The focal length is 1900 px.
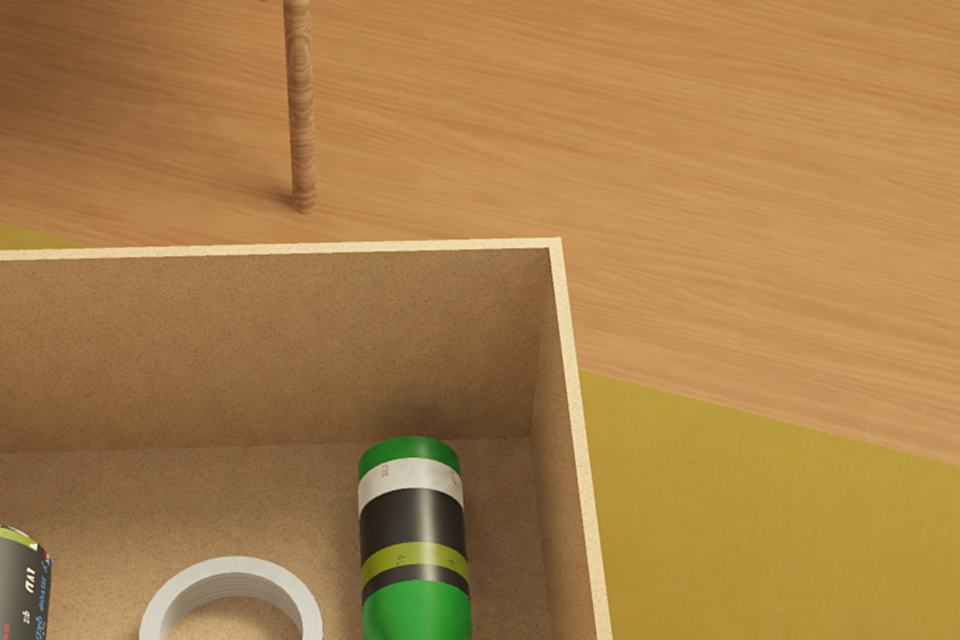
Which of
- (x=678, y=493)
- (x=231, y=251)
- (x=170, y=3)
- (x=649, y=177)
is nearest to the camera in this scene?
(x=231, y=251)

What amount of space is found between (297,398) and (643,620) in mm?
231

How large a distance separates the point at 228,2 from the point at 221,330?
1.495m

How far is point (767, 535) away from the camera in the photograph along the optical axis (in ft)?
3.577

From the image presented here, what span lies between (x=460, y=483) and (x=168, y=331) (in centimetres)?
18.1

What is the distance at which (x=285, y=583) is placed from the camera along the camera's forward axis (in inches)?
40.28

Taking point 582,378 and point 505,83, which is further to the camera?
point 505,83

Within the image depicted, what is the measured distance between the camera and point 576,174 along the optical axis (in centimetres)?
227.8

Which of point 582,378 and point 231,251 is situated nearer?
point 231,251

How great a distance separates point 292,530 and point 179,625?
8.5 centimetres

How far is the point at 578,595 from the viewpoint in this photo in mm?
910

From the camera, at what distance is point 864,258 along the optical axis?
86.97 inches

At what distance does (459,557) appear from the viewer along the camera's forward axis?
39.87 inches

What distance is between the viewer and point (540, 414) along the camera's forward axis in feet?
3.483

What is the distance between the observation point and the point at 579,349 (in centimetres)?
210.4

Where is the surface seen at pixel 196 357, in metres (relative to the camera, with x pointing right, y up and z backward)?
(-0.156, -0.021, -1.045)

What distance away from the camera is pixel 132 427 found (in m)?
1.089

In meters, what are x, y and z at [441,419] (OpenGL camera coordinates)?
(-0.022, -0.058, -1.103)

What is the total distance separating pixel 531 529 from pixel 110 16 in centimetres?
152.3

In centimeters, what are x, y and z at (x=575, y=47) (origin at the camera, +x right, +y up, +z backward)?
(12.2, 34.7, -242.4)

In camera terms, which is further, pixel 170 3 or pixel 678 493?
pixel 170 3

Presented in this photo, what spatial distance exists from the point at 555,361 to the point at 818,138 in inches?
56.15

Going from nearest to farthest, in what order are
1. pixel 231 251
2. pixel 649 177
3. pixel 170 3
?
pixel 231 251, pixel 649 177, pixel 170 3
